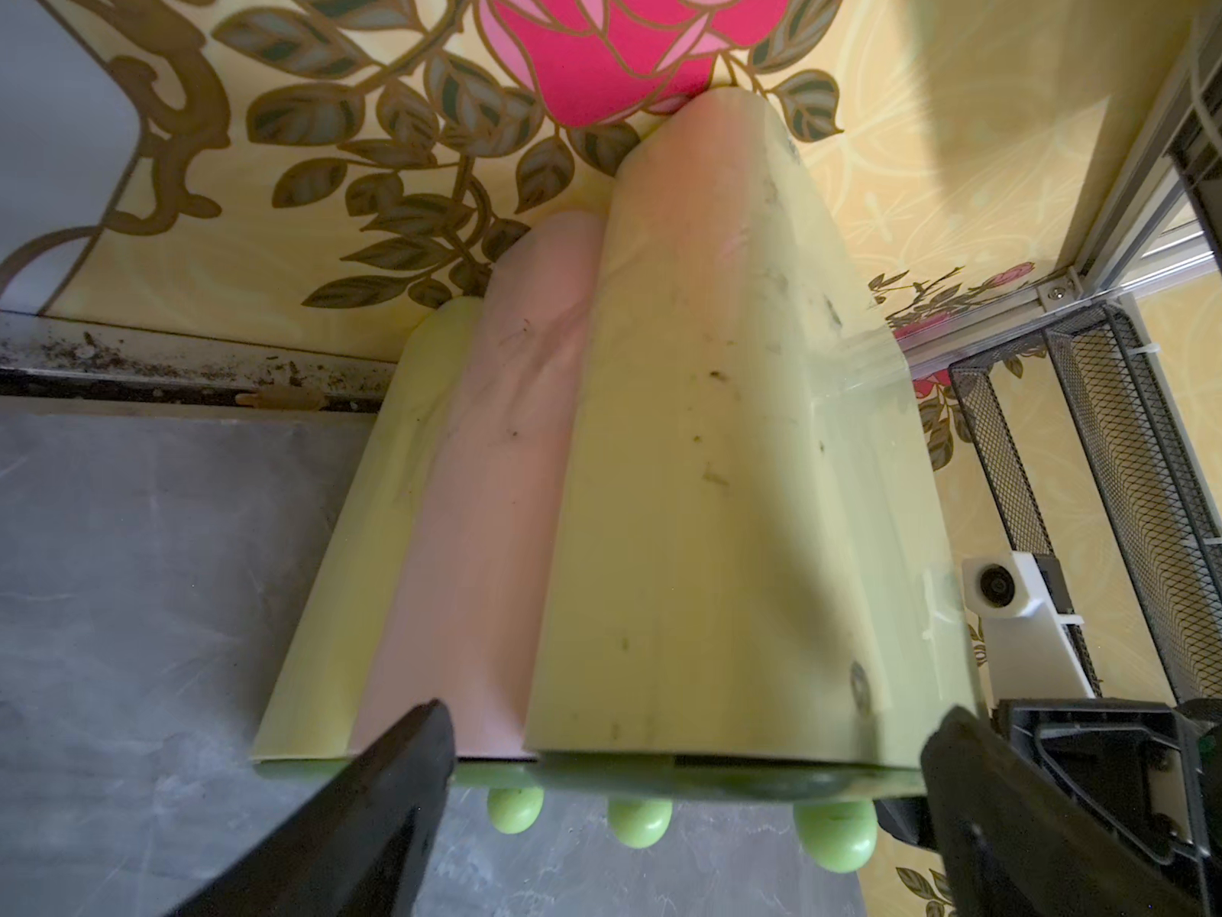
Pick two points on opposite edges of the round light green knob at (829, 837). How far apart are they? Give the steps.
True span ≈ 2.2 cm
Edge pixels: (800, 839), (878, 835)
Span in pixels = √((878 − 800)² + (839 − 835)²) = 78 px
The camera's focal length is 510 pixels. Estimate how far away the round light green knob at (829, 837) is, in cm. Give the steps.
Depth = focal length × true span / span in pixels = 510 × 2.2 / 78 = 14.4 cm
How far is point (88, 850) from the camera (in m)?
0.156
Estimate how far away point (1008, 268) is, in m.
0.458
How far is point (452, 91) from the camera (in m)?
0.156
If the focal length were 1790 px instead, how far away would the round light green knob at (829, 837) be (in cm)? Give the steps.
Depth = focal length × true span / span in pixels = 1790 × 2.2 / 78 = 50.5 cm
